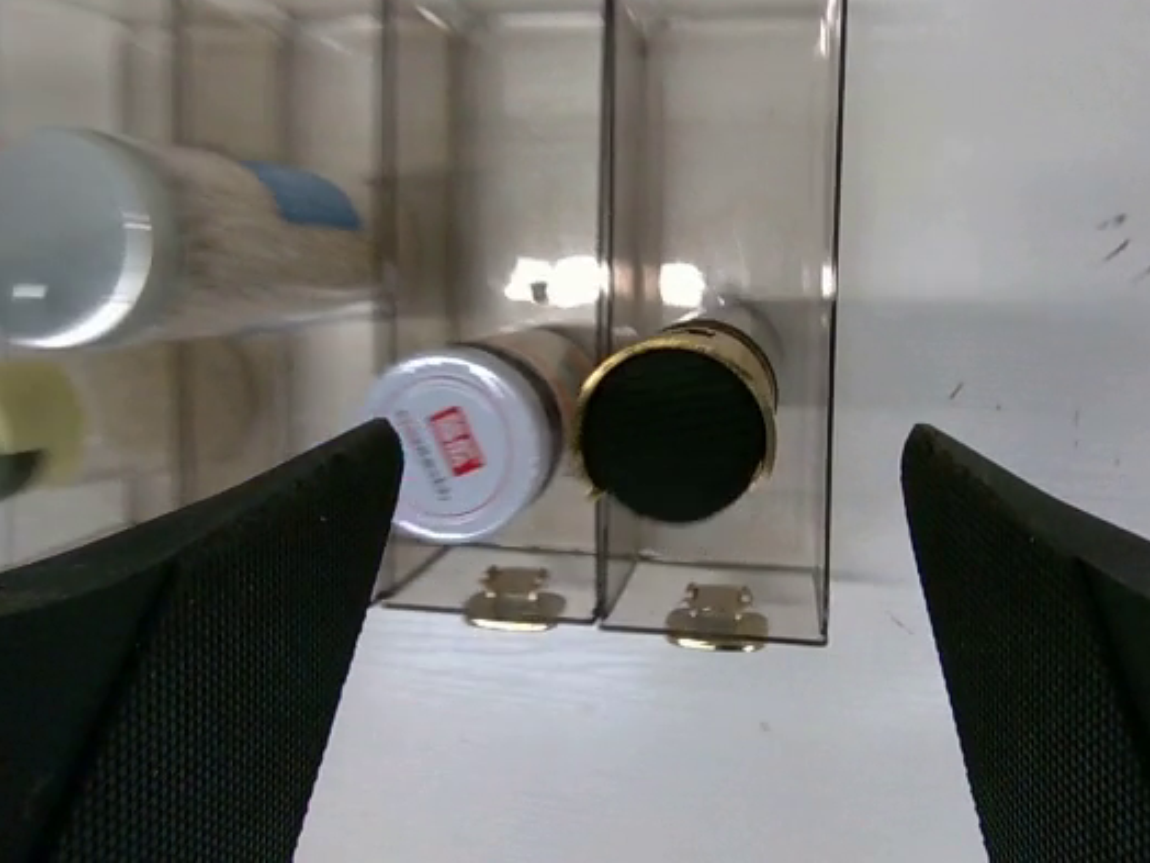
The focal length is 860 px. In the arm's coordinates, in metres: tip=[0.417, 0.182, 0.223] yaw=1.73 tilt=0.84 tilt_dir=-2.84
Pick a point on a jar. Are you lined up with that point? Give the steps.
Jar: pixel (104, 238)
Where the gripper would land if lowered vertically: (677, 416)
Gap right in the picture: about -0.151 m
Gap up in the picture: about 0.038 m
Picture right, in the arm's axes = (cos(yaw), sin(yaw)) = (cos(1.73), sin(1.73)) = (-0.159, 0.987)
Picture up, in the arm's axes = (-sin(yaw), cos(yaw)) = (-0.987, -0.159)
Move = gap right * picture right + gap up * picture up = -0.151 * (-0.159, 0.987) + 0.038 * (-0.987, -0.159) = (-0.013, -0.155) m
New position = tip + move = (0.417, 0.182) + (-0.013, -0.155) = (0.404, 0.027) m
Length of the move = sqrt((-0.013)^2 + (-0.155)^2) = 0.156 m
Lined up (within 0.02 m)? 0.156 >= 0.02, so no
